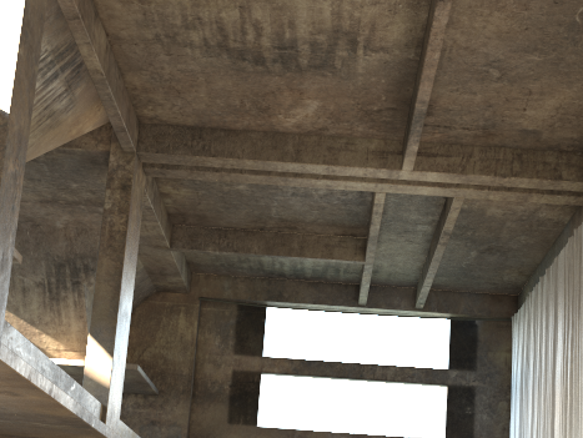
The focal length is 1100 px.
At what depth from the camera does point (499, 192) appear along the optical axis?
63.8 ft

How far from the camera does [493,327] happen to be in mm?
27549

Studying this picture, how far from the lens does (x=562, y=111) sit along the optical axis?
1744 cm

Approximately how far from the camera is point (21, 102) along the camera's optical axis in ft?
38.3

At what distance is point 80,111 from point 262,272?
33.4 feet

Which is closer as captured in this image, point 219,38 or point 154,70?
point 219,38

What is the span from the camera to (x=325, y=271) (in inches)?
1055

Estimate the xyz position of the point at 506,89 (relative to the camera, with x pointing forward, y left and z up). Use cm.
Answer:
(1688, -326, 194)

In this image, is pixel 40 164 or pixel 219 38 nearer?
pixel 219 38

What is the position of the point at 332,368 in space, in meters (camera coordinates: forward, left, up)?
(27.29, -1.03, -3.76)

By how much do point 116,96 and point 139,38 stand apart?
1.27 m

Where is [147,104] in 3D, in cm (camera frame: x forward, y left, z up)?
(1845, 235, 186)

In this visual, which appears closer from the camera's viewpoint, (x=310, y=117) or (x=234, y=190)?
(x=310, y=117)

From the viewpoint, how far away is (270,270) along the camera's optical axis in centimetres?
2706

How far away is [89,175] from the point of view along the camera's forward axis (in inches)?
797

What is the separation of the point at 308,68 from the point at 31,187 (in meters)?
6.96

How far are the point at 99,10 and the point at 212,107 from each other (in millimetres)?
3202

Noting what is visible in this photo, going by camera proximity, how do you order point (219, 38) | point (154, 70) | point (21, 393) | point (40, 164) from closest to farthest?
point (21, 393)
point (219, 38)
point (154, 70)
point (40, 164)

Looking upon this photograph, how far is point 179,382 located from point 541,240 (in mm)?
9555

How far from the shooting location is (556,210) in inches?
850

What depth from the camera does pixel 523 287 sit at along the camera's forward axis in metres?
26.7

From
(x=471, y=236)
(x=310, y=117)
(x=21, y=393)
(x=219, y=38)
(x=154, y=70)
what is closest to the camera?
(x=21, y=393)

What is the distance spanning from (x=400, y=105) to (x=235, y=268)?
10.4 metres
